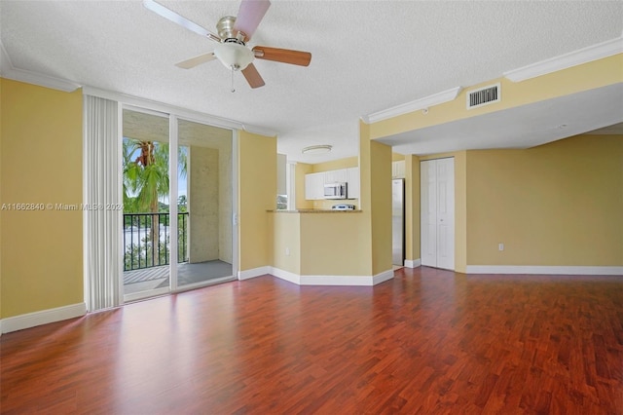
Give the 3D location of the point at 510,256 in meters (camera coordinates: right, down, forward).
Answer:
(3.66, 0.90, 4.92)

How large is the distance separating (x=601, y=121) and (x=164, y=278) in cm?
616

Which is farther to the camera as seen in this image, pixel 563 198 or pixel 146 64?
pixel 563 198

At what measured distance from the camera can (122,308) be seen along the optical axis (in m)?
3.31

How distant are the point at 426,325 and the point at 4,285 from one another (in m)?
4.28

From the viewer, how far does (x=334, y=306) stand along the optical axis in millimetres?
3348

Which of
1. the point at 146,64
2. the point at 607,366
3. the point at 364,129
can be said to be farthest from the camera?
the point at 364,129

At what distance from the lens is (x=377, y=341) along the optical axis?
2.49 metres

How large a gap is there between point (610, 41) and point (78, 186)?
540 cm

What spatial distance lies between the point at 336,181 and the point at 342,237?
10.7ft

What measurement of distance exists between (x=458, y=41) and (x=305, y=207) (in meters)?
6.46

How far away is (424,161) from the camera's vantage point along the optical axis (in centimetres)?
562

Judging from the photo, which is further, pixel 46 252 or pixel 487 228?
pixel 487 228

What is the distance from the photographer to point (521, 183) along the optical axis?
4902 millimetres

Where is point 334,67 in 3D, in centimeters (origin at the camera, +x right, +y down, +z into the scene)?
(23, -140, 268)

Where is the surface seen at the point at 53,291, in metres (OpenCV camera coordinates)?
(-2.82, 0.92, 2.92)

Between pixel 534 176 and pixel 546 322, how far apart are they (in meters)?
3.11

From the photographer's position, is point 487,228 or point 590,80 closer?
point 590,80

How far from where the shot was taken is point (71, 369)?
207 centimetres

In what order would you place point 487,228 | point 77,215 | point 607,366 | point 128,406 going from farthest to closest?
point 487,228
point 77,215
point 607,366
point 128,406

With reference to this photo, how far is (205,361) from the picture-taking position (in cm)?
216

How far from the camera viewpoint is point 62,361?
2.18m

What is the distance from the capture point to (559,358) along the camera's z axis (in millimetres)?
2184
